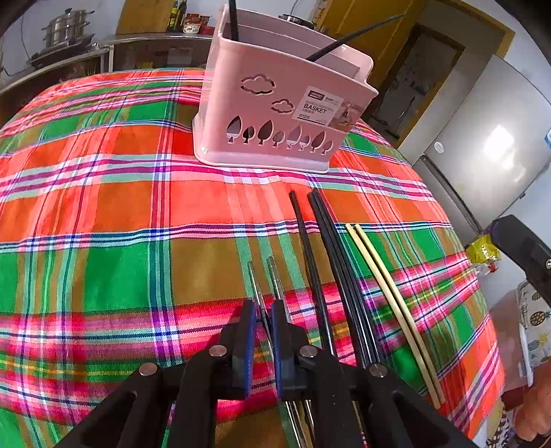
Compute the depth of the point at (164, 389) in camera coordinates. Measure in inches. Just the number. 2.2
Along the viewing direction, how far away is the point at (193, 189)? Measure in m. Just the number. 0.162
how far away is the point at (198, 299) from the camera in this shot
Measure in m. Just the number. 0.116
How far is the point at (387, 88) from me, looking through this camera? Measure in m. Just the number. 2.692
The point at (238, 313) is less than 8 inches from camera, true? yes
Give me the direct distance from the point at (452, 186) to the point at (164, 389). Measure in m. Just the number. 1.194
